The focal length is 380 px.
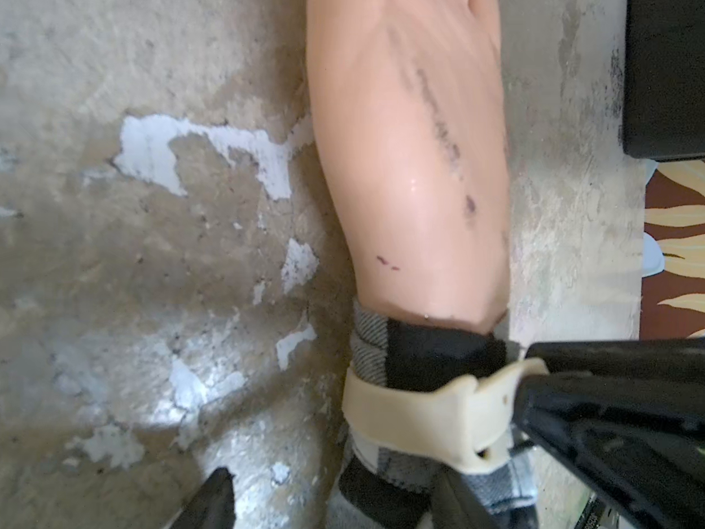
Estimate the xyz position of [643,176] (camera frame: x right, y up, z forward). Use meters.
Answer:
(0.350, 0.099, 0.474)

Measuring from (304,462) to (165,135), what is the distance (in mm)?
100

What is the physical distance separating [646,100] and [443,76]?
1.269 feet

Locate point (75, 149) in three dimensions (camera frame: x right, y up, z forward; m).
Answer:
(-0.057, 0.022, 0.076)

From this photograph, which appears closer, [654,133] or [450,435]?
[450,435]

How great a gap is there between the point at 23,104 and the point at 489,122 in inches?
4.46

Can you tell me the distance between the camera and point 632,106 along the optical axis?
0.384m

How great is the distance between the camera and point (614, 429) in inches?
3.40

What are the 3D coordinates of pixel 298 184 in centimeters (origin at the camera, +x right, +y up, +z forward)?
(-1.7, 2.3, 11.6)

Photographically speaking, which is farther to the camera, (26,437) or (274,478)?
(274,478)

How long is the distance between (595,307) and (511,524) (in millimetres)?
324

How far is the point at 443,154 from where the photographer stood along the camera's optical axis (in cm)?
9.7

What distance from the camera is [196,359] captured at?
0.096 metres

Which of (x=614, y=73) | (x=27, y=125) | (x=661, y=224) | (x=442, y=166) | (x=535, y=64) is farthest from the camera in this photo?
(x=661, y=224)

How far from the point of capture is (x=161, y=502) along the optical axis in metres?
0.091

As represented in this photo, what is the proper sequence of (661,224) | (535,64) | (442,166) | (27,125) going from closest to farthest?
(27,125) → (442,166) → (535,64) → (661,224)

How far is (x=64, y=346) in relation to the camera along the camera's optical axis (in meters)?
0.076

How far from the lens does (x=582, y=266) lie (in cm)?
32.4

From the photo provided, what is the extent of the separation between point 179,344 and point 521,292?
0.207 metres

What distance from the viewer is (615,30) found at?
356 millimetres

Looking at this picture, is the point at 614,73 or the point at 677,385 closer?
the point at 677,385

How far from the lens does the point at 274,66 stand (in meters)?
0.108

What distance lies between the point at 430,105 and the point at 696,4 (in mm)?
405
